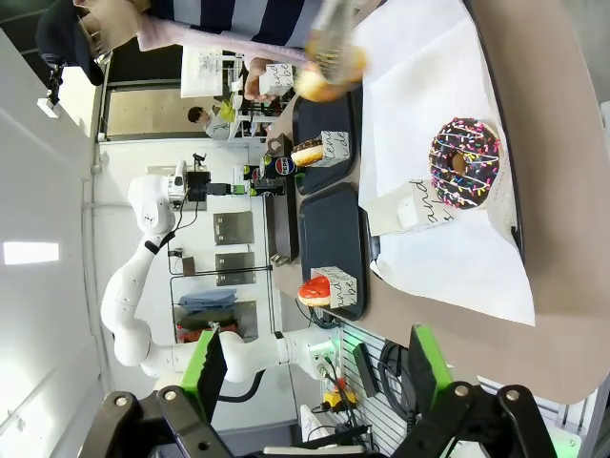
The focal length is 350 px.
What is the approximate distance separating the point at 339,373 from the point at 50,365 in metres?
2.460

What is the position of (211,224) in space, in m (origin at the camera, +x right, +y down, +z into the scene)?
(-0.984, -0.116, 3.502)

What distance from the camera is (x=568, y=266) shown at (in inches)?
9.80

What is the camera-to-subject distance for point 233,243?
11.658 ft

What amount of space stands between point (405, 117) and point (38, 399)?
9.494 ft

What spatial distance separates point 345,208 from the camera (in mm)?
658

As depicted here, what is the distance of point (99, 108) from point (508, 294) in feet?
13.459

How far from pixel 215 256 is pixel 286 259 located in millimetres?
2602

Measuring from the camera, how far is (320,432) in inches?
40.66

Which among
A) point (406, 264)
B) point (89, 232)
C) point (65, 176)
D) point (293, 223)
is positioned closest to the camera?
point (406, 264)

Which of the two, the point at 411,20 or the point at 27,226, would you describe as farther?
the point at 27,226

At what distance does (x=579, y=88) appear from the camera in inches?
8.49

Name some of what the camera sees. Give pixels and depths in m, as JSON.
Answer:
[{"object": "chocolate donut", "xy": [464, 162], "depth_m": 0.308}]

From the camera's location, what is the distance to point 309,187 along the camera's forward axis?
835 millimetres

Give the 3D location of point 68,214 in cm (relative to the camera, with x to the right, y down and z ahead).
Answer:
(-222.9, -20.3, 270.3)

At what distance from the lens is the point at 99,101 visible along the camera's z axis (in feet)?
10.392

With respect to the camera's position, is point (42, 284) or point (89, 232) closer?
point (42, 284)

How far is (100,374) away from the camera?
9.529 ft
